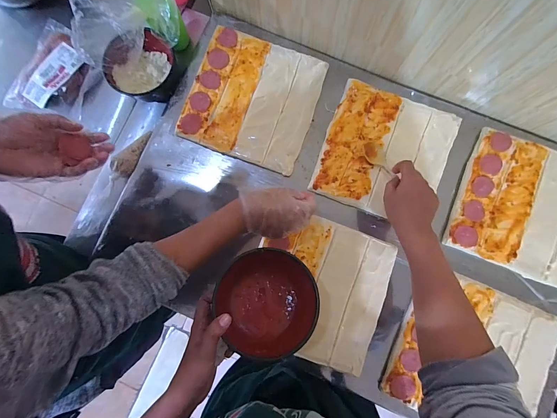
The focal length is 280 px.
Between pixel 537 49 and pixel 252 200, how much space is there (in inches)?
18.54

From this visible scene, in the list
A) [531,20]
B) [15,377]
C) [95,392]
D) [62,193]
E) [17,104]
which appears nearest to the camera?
[15,377]

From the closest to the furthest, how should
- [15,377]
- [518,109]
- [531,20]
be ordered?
[15,377] < [531,20] < [518,109]

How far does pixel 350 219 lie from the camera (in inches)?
25.25

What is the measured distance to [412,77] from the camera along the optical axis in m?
0.551

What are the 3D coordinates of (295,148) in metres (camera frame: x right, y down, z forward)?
(0.035, -0.124, 0.559)

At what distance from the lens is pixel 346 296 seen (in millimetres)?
518

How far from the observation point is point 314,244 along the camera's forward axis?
53.2 centimetres

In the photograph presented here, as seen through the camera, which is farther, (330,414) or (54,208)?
(54,208)

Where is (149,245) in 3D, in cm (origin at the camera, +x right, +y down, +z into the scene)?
(-16.7, 4.7, 36.1)

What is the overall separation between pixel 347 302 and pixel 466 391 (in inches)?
9.21

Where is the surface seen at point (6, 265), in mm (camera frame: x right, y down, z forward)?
(-260, 54, 268)

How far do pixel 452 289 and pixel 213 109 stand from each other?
519mm

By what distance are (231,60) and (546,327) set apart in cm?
77.8

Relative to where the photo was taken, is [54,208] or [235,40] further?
[54,208]

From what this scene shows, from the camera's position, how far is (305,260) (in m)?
0.530

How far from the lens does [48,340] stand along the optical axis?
24.1 centimetres

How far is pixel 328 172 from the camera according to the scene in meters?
0.548

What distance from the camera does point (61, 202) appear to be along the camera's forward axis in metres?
1.475

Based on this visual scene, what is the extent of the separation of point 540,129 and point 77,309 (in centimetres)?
80.2

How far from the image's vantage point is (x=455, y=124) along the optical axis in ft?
1.777

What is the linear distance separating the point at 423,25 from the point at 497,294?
1.614 feet

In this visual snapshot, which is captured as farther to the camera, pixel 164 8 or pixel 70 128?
pixel 164 8
